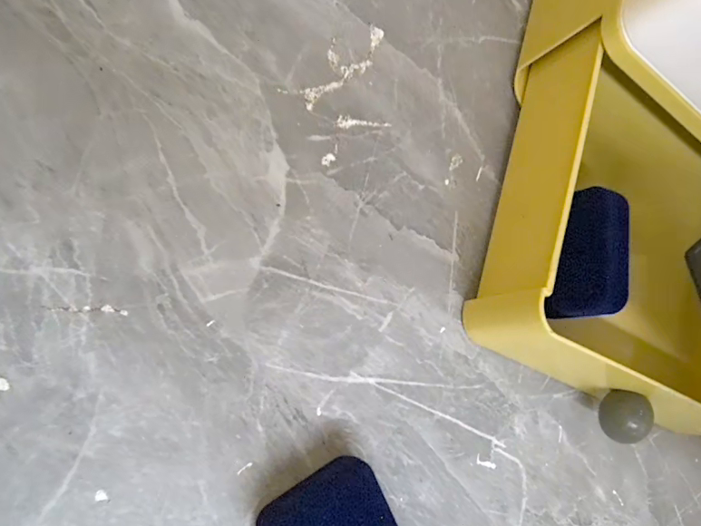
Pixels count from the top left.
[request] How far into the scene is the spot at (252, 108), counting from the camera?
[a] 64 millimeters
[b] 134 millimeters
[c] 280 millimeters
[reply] c
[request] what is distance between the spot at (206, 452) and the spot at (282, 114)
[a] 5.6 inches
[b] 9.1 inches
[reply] a
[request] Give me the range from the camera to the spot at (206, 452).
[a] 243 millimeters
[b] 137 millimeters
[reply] a
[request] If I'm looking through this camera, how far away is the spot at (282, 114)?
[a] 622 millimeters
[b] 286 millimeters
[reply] b
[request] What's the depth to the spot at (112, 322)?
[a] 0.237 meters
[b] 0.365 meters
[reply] a
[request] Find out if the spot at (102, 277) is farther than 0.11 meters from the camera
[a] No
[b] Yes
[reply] b
